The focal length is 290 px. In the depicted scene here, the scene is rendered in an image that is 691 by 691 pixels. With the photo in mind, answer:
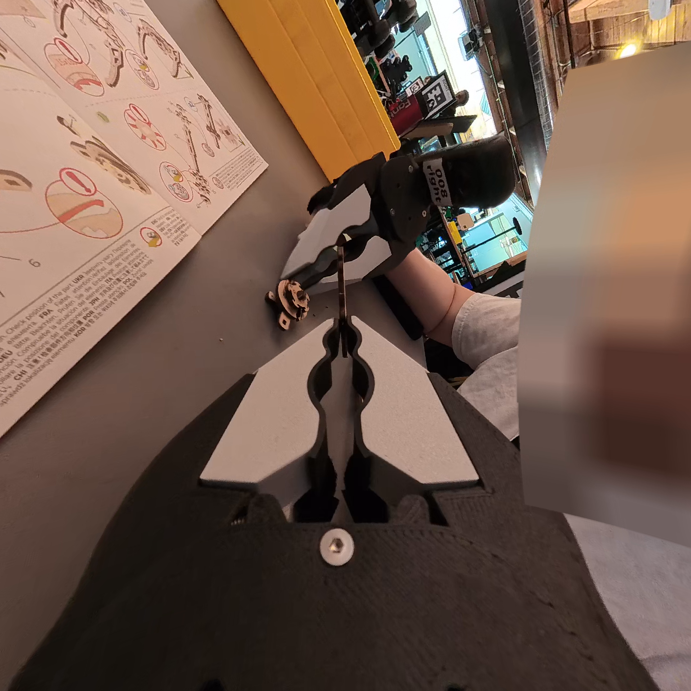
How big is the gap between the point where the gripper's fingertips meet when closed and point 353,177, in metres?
0.139

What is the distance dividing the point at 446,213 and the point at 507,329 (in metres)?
4.780

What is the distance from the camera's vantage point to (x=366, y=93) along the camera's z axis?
1.158 ft

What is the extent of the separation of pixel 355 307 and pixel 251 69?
0.300 meters

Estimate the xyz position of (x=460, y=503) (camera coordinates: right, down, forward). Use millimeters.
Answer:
(24, 33, 60)

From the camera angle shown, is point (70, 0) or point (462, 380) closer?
point (70, 0)

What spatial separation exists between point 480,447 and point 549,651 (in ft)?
0.120

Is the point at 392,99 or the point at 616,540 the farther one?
the point at 392,99

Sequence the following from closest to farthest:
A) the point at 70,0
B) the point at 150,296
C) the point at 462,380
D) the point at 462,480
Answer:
the point at 462,480 → the point at 150,296 → the point at 70,0 → the point at 462,380

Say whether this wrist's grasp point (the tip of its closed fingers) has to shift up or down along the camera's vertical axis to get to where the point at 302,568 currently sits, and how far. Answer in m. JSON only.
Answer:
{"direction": "down", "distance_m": 0.051}

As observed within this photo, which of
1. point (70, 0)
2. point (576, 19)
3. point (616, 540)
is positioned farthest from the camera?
point (576, 19)

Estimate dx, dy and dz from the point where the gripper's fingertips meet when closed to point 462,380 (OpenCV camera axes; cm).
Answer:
(35.8, 12.0, 73.3)

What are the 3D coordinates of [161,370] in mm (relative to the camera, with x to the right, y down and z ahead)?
(-80, 11, 126)

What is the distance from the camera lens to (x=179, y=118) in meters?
0.196

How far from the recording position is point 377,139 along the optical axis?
0.385 m

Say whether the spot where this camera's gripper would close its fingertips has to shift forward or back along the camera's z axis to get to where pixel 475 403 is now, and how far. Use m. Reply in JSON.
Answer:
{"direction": "forward", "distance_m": 0.244}

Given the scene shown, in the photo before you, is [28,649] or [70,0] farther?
[70,0]

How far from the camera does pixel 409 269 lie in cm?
43.6

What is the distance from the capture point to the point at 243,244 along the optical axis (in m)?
0.206

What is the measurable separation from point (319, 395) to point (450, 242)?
16.498ft

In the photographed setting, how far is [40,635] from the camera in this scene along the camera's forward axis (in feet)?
0.248

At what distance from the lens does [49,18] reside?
0.461ft

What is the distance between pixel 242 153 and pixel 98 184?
169mm

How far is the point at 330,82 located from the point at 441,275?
0.293m

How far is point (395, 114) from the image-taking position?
0.767 meters

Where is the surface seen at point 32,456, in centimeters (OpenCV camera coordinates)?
(-9.3, 3.3, 8.6)

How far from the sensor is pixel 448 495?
0.202ft
